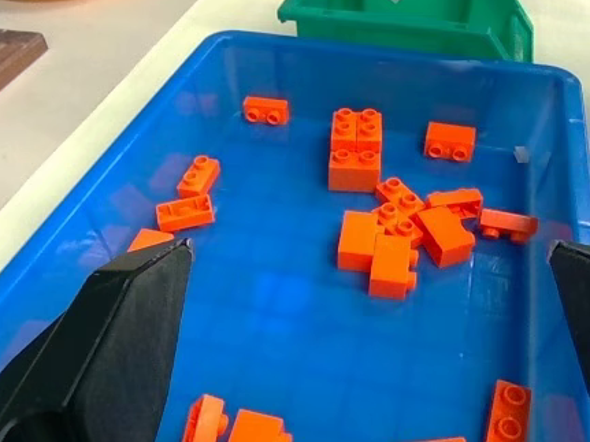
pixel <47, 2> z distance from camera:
563 millimeters
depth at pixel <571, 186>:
245 millimeters
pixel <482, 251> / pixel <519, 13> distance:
233 millimeters
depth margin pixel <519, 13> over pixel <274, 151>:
56 millimeters
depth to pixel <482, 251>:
289 millimeters
